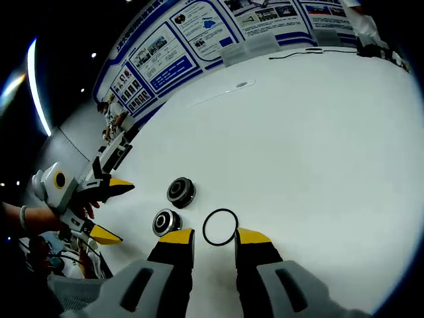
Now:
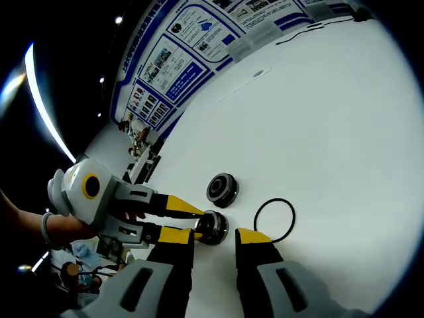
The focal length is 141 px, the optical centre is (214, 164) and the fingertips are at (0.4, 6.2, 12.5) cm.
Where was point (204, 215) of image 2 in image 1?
[162, 213]
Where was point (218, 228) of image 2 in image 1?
[172, 225]
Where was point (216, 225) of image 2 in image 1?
[171, 222]
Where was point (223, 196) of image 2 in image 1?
[181, 198]
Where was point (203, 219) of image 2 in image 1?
[161, 216]
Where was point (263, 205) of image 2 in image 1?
[212, 212]
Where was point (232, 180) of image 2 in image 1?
[190, 185]
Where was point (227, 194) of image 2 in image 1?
[184, 197]
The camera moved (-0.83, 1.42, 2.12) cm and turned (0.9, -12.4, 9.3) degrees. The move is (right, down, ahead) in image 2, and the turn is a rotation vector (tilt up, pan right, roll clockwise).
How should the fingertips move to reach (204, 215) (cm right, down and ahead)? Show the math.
Same point in image 1: (162, 213)
Lens distortion: small
Corrected for the turn = (162, 213) rotated by (-0.9, 12.4, -9.3) degrees = (202, 218)
Shift in y = 218 - 215 = 3 px, too small to triangulate
Depth by eye ≈ 15.9 cm
Right of the camera ≈ -1.2 cm
Down from the camera ≈ 6.1 cm
From the fingertips = (right, down, depth) - fingertips = (-1.2, 6.1, 15.9) - (0.4, 6.2, 12.5) = (-1.6, -0.1, 3.4) cm
Between the fingers? no
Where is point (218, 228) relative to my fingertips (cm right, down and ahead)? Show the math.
Same point in image 1: (172, 225)
Lens distortion: small
Corrected for the turn = (172, 225) rotated by (-0.9, 12.4, -9.3) degrees = (214, 229)
Shift in x = 214 - 218 = -4 px, too small to triangulate
Depth by eye ≈ 14.1 cm
Right of the camera ≈ 0.4 cm
Down from the camera ≈ 7.0 cm
From the fingertips = (right, down, depth) - fingertips = (0.4, 7.0, 14.1) - (0.4, 6.2, 12.5) = (0.0, 0.8, 1.6) cm
Between the fingers? no
